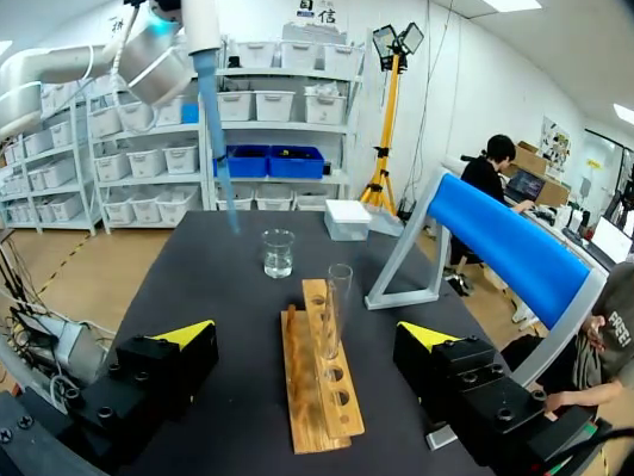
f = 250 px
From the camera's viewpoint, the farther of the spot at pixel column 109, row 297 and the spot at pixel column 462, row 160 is the spot at pixel column 462, row 160.
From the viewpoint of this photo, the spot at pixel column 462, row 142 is 2.49 m away.
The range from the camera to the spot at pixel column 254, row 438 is 0.23 m.
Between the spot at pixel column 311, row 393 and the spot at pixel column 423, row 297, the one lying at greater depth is the spot at pixel column 423, row 297.
